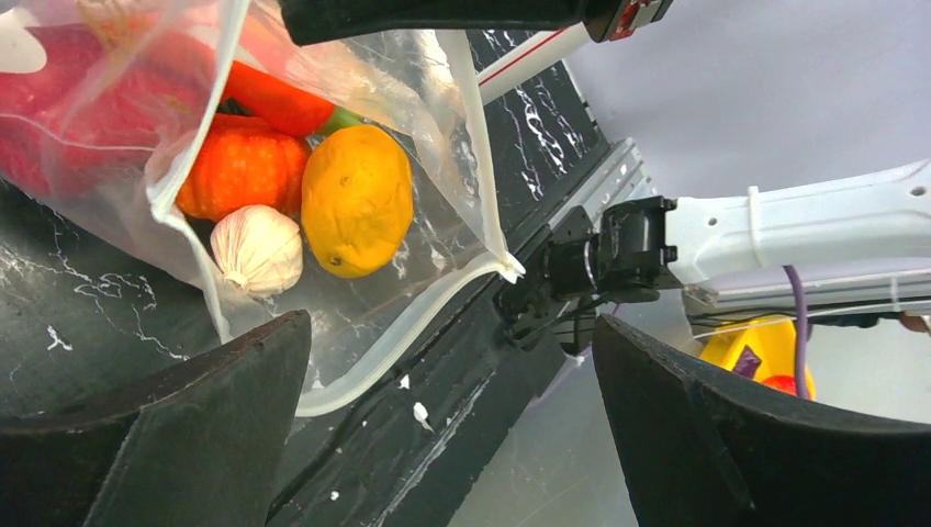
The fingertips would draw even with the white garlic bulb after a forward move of seventy-one millimetres.
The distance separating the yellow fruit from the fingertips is one hundred six millimetres.
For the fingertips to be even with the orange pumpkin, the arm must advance one hundred eleven millimetres.
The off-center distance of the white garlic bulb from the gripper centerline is ninety-three millimetres to the left.
